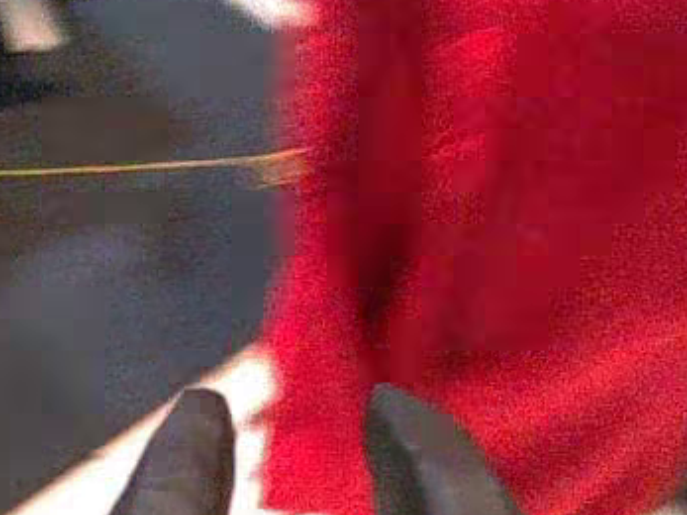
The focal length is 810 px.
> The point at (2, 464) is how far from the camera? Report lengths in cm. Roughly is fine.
About 88 cm.
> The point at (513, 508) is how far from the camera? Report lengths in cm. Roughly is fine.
About 7 cm.
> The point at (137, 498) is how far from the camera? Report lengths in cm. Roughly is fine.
About 7 cm.
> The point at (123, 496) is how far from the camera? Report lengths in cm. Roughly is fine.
About 7 cm.
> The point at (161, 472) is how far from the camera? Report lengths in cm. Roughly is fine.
About 8 cm.
